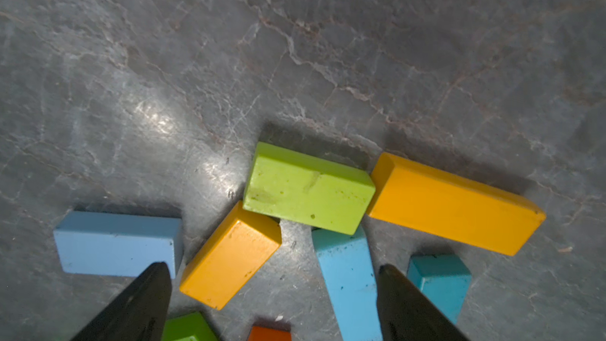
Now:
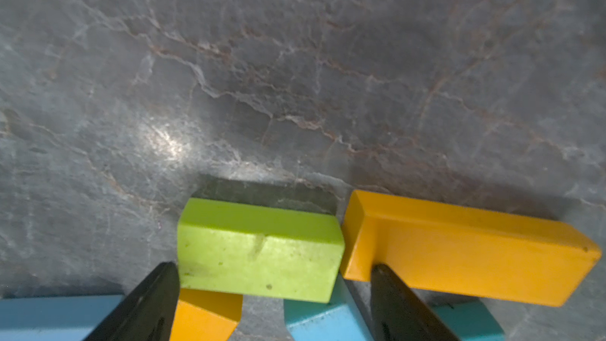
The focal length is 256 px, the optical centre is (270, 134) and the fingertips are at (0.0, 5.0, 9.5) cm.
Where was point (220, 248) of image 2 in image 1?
[284, 180]
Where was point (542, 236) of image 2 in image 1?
[509, 200]
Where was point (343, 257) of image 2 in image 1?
[372, 199]
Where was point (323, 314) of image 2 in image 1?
[346, 245]
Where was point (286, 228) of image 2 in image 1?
[335, 171]
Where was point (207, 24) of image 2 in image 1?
[306, 8]
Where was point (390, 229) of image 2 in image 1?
[409, 181]
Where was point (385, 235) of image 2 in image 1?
[404, 186]
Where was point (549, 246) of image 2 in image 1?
[512, 207]
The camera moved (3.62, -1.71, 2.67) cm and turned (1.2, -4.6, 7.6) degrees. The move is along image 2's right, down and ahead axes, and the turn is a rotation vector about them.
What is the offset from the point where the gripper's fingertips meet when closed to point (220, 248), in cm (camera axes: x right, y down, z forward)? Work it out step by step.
Match in image 1: (284, 180)
Lens distortion: small
With the camera's turn undone = (284, 180) rotated by (-1.2, 4.6, -7.6) degrees = (311, 182)
Disparity in x = 311 - 220 = 91 px
Pixels from centre = 311 - 270 = 41 px
Depth = (focal length * move right - pixels from centre * move ahead) / disparity = (256 * 3.62 - 41 * 2.67) / 91 = (926.72 - 109.47) / 91 = 817.25 / 91 = 9.0 cm
Right of the camera ≈ -1.8 cm
Down from the camera ≈ 3.8 cm
Offset = (right, down, depth) - fingertips = (-1.8, 3.8, 9.0) - (0.0, 5.0, 9.5) = (-1.8, -1.2, -0.5) cm
Would closing now pinch that exact spot? maybe
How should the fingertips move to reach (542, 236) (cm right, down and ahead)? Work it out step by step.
Match in image 1: (509, 200)
Lens distortion: small
With the camera's turn undone = (509, 200) rotated by (-1.2, 4.6, -7.6) degrees = (560, 175)
Disparity in y = 175 - 236 = -61 px
Pixels from centre = 175 - 134 = 41 px
Depth = (focal length * move down - pixels from centre * move ahead) / disparity = (256 * (-1.71) - 41 * 2.67) / (-61) = (-437.76 - 109.47) / (-61) = -547.23 / (-61) = 9.0 cm
Right of the camera ≈ 9.5 cm
Down from the camera ≈ 3.4 cm
Offset = (right, down, depth) - fingertips = (9.5, 3.4, 9.0) - (0.0, 5.0, 9.5) = (9.5, -1.6, -0.5) cm
Would closing now pinch that exact spot? no
